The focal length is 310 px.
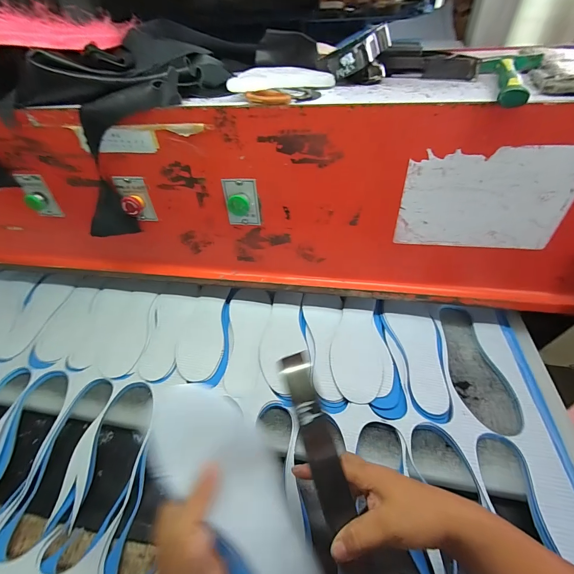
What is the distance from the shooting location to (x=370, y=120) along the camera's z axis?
0.432 metres

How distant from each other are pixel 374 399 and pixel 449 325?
0.257 m

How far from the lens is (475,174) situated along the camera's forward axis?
0.452 metres

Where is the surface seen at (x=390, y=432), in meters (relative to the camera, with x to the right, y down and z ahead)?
(0.170, 0.238, 0.504)

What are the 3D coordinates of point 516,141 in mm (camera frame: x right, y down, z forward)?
(310, -197, 417)

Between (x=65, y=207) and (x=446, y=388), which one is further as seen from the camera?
(x=65, y=207)

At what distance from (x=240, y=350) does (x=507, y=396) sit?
19.14 inches

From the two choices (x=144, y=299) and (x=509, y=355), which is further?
(x=144, y=299)

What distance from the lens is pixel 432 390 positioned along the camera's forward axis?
55.2 cm

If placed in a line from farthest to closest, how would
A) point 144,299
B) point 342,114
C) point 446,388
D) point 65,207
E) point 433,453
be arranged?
point 144,299, point 65,207, point 446,388, point 433,453, point 342,114

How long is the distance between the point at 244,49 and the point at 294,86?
36.5 centimetres

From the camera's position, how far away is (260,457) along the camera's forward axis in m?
0.327

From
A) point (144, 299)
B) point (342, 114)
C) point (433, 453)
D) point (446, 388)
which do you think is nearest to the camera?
point (342, 114)

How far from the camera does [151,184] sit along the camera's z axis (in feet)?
1.849

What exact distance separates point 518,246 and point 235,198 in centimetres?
48.9

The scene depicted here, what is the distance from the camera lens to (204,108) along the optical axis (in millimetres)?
454

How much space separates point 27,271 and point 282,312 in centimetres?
70.3

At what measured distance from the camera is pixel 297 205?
1.784 ft

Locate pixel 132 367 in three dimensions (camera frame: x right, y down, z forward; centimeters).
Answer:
(-30.6, 15.9, 60.7)

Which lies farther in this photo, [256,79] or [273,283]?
[273,283]

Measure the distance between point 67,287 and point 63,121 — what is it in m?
0.414

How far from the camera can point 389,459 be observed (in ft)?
1.557

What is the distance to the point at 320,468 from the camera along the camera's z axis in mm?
293
